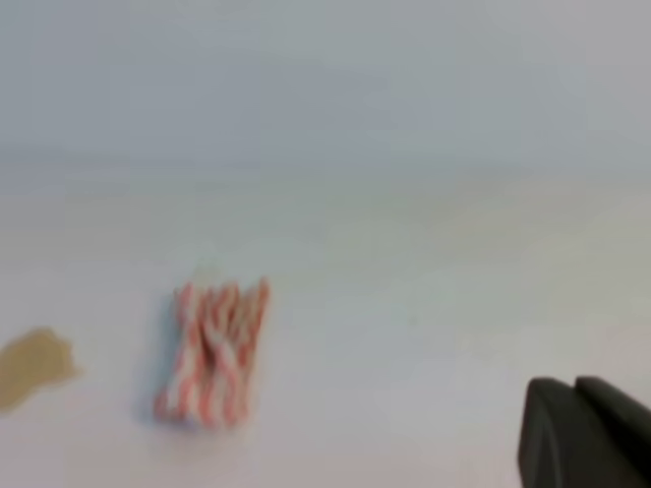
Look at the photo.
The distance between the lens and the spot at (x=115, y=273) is 19.4 in.
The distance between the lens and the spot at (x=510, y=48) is 21.3 in.
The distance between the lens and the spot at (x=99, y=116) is 24.8 in.
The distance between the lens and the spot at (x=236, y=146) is 24.7 in.
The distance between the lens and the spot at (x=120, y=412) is 14.7 in.
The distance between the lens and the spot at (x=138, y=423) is 14.4 in.
